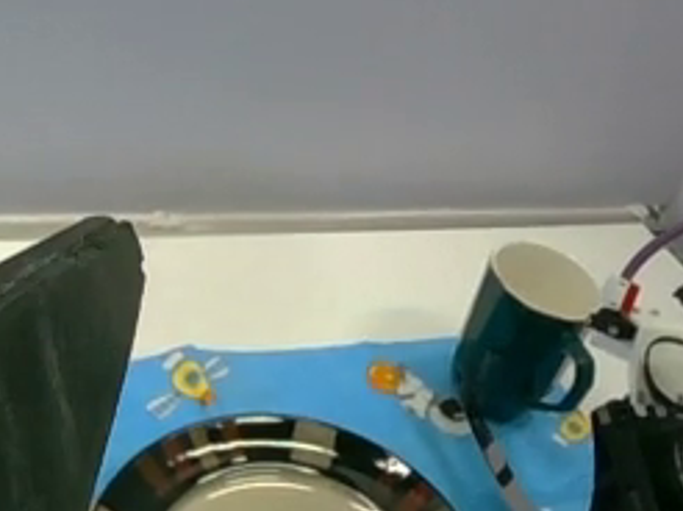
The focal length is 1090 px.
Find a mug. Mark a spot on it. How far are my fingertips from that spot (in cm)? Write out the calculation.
Where the fingertips would meet: pixel (437, 234), depth: about 14.9 cm
Mug: pixel (537, 301), depth: about 71.8 cm
Forward = object depth - fingertip depth = 71.8 - 14.9 = 56.9 cm
Right of the fingertips: about 4.3 cm
Down from the fingertips: about 10.6 cm
Distance = sqrt(forward^2 + right^2 + down^2) = sqrt(56.9^2 + 4.3^2 + 10.6^2) = 58.0 cm
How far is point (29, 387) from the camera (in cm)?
11.4
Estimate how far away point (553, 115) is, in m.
0.995
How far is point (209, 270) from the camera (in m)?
0.793
